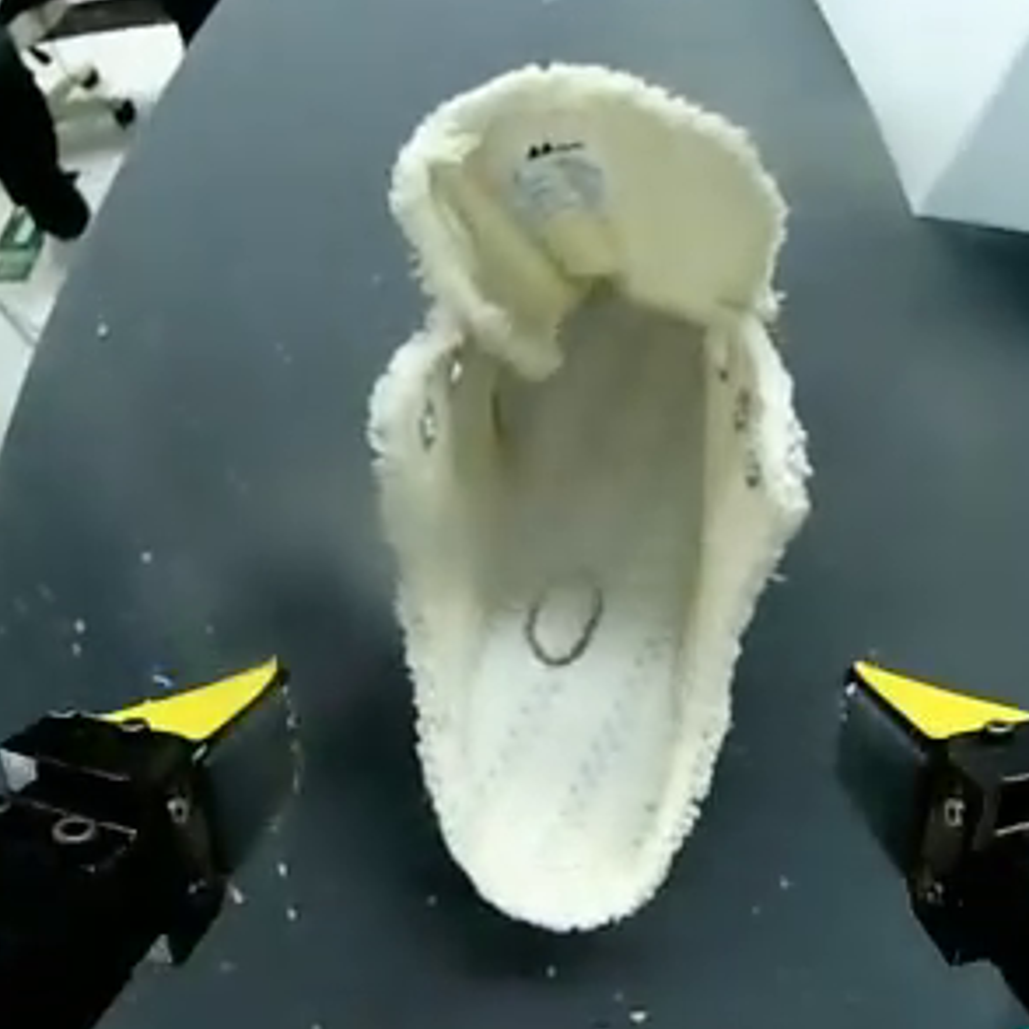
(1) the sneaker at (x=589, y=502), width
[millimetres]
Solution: 95 mm.
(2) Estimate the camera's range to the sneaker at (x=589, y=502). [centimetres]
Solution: 24.3 cm.
